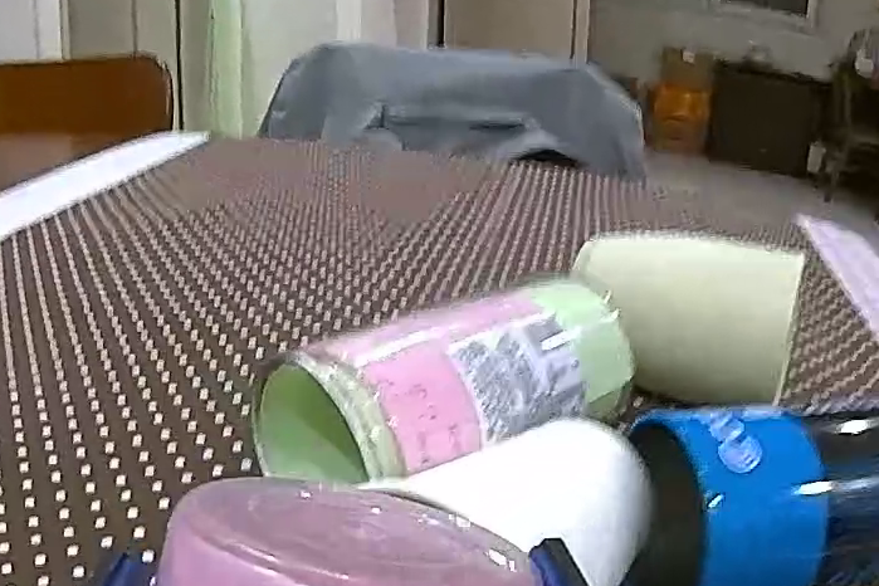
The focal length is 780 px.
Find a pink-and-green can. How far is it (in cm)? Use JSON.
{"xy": [443, 390], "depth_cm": 23.6}
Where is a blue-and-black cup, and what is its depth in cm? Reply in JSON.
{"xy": [780, 516], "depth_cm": 18.7}
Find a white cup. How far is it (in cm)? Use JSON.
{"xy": [555, 493], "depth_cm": 18.6}
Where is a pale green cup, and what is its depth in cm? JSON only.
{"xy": [696, 315], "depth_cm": 30.3}
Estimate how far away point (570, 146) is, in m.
0.922
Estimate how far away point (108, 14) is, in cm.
228.0
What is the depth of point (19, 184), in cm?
67.2
